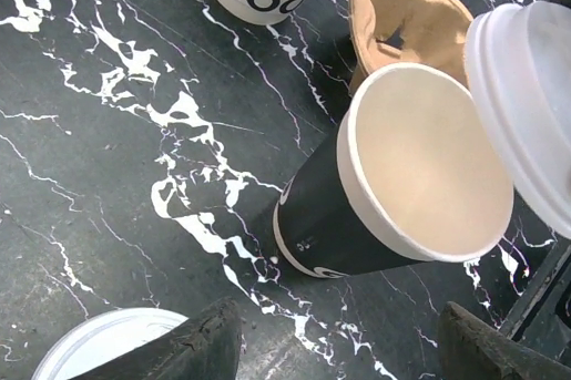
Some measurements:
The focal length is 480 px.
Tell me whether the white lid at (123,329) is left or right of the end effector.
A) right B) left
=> B
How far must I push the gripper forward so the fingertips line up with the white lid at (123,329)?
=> 0.9 inches.
